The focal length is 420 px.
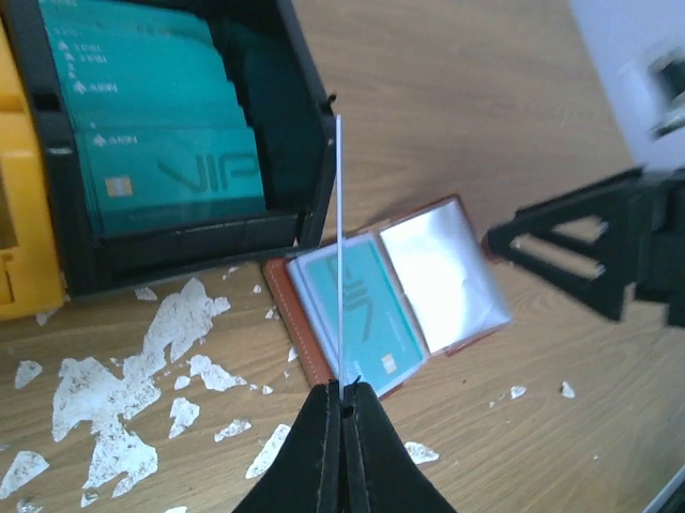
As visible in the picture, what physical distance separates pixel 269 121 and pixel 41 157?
0.119 m

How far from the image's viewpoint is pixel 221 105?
9.31 inches

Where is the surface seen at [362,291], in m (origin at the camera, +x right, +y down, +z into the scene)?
(0.013, 0.019, 0.262)

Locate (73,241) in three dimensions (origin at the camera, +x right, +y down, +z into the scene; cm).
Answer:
(-9.8, -0.7, 15.3)

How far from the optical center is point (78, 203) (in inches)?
5.78

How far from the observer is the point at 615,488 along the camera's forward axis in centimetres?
35.9

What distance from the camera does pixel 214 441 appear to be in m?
0.206

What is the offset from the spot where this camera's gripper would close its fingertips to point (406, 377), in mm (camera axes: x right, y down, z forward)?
(40, 39, 167)

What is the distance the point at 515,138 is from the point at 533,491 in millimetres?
326

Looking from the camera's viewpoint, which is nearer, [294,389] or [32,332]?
[32,332]

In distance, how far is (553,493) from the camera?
0.318 metres

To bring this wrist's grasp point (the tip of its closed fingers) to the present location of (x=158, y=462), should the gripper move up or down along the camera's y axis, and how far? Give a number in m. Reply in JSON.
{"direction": "down", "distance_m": 0.058}

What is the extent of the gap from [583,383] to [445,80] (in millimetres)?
307

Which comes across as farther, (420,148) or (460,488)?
(420,148)

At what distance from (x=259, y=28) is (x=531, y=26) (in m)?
0.459

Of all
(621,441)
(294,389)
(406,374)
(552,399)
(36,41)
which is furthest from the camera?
(621,441)

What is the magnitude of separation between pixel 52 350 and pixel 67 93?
118 mm

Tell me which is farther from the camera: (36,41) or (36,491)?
(36,491)

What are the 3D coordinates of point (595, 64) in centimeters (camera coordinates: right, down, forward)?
(38.1, -29.4, 62.1)

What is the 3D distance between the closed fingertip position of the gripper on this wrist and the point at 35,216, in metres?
0.125

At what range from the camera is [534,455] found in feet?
1.045

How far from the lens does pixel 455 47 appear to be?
0.422 metres

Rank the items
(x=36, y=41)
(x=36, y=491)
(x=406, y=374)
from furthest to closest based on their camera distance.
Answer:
(x=406, y=374), (x=36, y=491), (x=36, y=41)

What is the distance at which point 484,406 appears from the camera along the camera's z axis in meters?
0.306

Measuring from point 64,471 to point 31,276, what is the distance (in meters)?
0.085

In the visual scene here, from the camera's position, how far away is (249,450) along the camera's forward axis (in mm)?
213

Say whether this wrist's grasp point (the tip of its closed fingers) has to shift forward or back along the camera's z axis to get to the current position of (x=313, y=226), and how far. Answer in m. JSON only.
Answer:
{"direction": "forward", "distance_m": 0.123}
